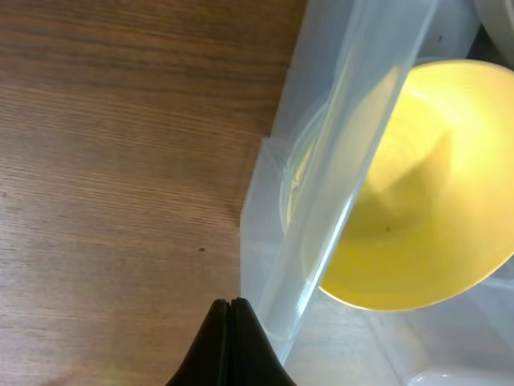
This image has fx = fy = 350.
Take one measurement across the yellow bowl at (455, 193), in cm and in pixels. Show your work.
Actual size ≈ 12.3 cm
Edge pixels: (407, 308), (506, 70)
Apparent size = √((506 - 407)² + (308 - 70)²) = 258 px
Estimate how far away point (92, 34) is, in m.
0.180
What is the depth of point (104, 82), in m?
0.190
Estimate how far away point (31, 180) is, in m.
0.211
